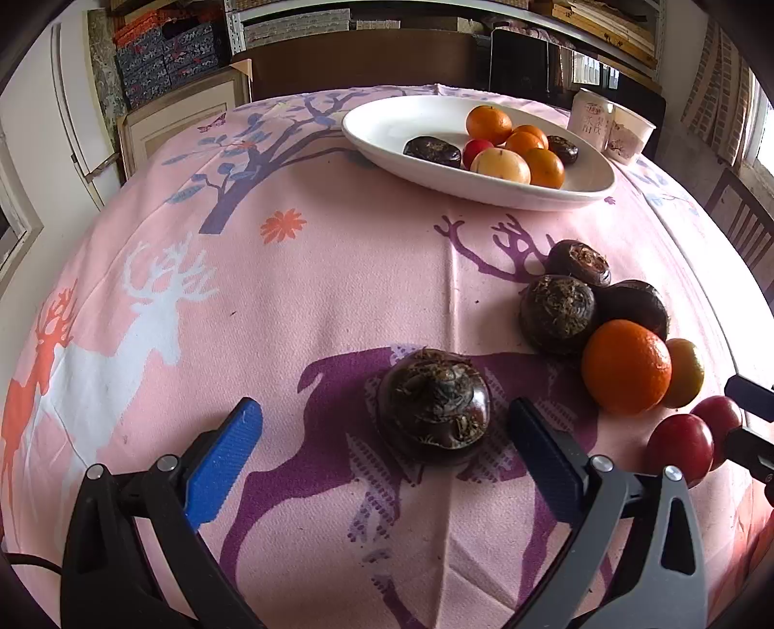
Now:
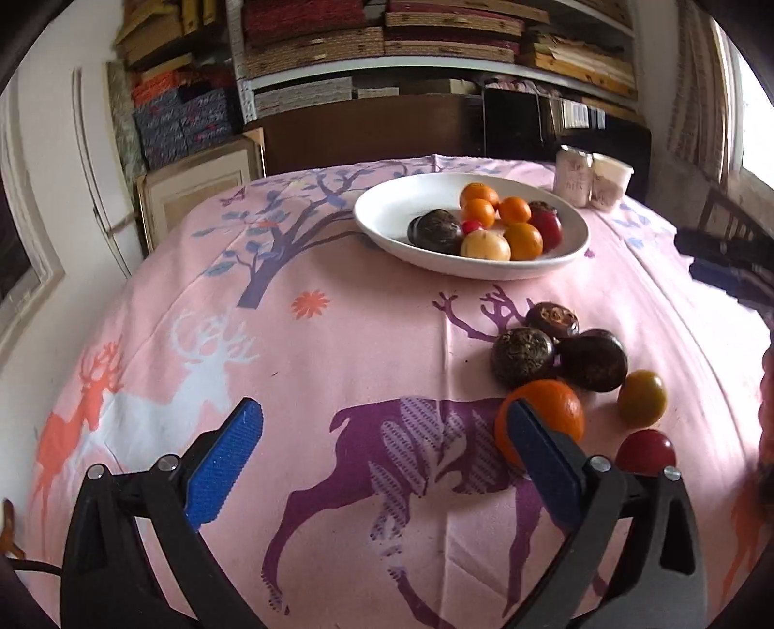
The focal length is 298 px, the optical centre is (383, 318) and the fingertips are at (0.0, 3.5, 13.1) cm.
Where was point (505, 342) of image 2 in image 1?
[541, 291]
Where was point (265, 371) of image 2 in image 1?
[223, 310]
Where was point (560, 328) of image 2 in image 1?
[592, 273]
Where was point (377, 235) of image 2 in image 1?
[368, 145]
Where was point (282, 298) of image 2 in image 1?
[251, 220]
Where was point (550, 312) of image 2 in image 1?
[579, 252]
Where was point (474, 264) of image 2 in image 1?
[487, 183]
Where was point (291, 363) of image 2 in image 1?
[254, 298]
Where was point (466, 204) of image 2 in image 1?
[474, 127]
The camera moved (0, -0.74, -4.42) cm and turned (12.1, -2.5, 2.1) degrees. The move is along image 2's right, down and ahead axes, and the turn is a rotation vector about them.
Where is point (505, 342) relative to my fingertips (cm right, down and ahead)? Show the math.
Same point in image 1: (541, 291)
Lens distortion: too large to triangulate
Depth by eye ~ 16.7 cm
Right of the camera ~ 7.3 cm
Down from the camera ~ 1.5 cm
From the fingertips = (right, down, depth) - fingertips = (7.3, 1.5, 16.7) - (0.0, 3.5, 13.1) = (7.3, -2.0, 3.6) cm
Between the fingers? no
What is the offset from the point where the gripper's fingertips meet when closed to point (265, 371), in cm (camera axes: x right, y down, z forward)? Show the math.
Same point in image 1: (223, 310)
Lens distortion: too large to triangulate
Depth by eye ~ 18.8 cm
Right of the camera ~ -7.9 cm
Down from the camera ~ 3.6 cm
From the fingertips = (right, down, depth) - fingertips = (-7.9, 3.6, 18.8) - (0.0, 3.5, 13.1) = (-7.9, 0.1, 5.7) cm
Between the fingers? no
